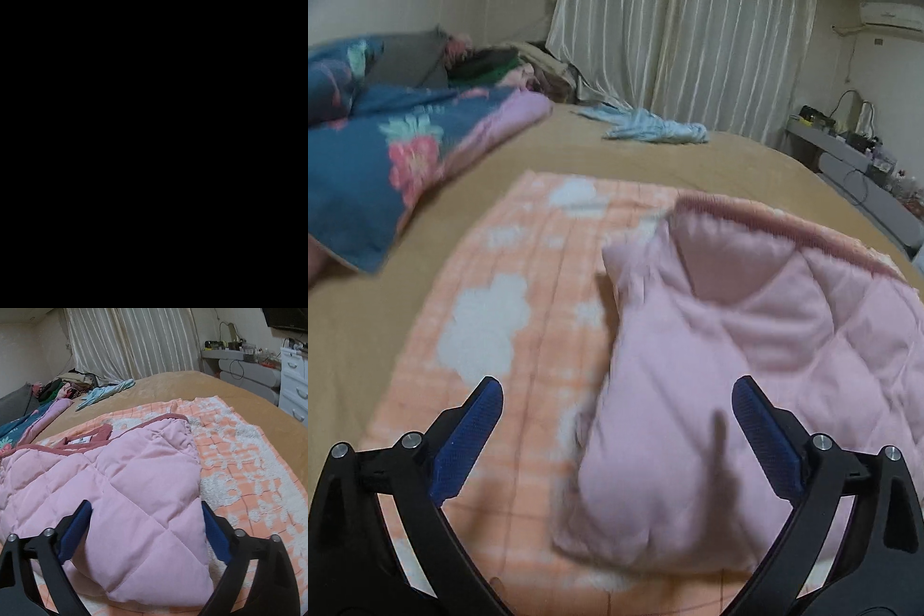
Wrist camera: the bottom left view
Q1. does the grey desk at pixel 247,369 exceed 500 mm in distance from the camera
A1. yes

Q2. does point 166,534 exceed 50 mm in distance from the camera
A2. yes

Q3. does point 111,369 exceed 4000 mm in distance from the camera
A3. no

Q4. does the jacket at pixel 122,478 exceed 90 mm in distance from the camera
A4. yes

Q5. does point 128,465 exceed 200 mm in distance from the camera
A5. no

